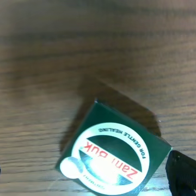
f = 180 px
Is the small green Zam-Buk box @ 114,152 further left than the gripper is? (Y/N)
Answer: N
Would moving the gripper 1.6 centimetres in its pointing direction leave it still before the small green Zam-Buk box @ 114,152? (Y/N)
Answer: Y
